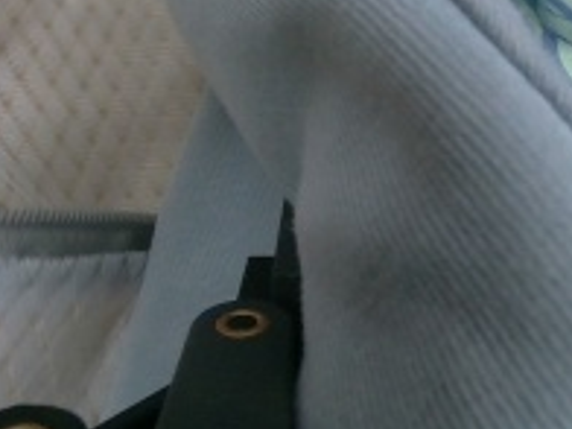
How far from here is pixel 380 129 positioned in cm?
7.0

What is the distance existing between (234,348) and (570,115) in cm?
4.8

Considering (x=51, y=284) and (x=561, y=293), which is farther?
(x=51, y=284)

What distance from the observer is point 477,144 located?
6.2 centimetres

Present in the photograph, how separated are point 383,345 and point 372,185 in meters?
0.018

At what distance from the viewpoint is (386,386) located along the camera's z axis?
6.7cm

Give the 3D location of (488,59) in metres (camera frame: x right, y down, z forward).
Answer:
(0.022, -0.016, 0.065)

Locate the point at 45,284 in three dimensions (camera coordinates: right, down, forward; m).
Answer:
(-0.041, 0.012, 0.114)

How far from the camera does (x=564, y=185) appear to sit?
60mm

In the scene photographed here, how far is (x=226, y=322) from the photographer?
0.084 metres

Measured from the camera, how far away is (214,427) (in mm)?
67

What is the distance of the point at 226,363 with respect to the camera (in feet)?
0.253

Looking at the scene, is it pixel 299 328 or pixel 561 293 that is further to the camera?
pixel 299 328

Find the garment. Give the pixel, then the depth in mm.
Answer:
(471, 272), 62 mm

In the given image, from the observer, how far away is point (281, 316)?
0.277ft

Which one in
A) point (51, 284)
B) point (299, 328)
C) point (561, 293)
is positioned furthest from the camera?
point (51, 284)

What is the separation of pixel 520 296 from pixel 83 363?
0.254 feet
